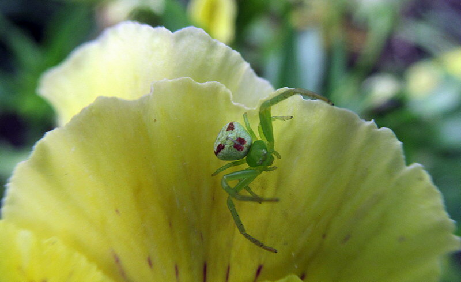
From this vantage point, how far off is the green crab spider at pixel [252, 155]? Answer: ~2.4in
